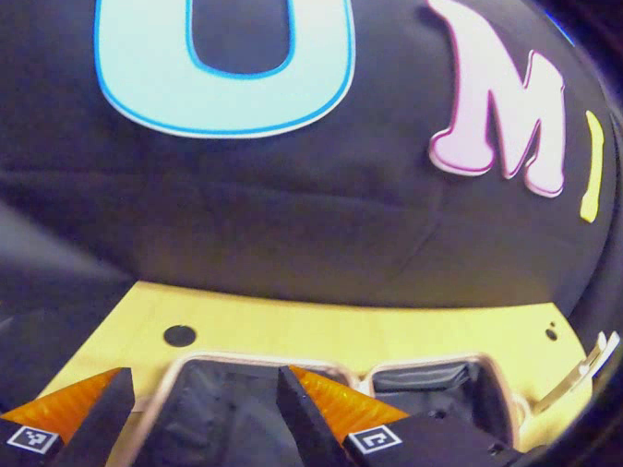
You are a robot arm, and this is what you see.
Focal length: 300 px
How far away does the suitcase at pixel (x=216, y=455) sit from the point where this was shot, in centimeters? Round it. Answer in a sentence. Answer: The suitcase at pixel (x=216, y=455) sits 21 centimeters from the camera.
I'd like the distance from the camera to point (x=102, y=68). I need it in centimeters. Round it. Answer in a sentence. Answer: The estimated depth of point (x=102, y=68) from the camera is 21 centimeters.
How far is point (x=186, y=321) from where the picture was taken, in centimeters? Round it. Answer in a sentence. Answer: The z-distance from the camera to point (x=186, y=321) is 45 centimeters.
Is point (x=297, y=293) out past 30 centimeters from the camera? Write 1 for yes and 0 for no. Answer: 1
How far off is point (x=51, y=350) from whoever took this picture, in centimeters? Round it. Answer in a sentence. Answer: Point (x=51, y=350) appears at a camera distance of 34 centimeters.
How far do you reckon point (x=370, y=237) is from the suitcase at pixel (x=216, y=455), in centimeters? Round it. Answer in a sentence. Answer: distance from point (x=370, y=237) to the suitcase at pixel (x=216, y=455) is roughly 36 centimeters
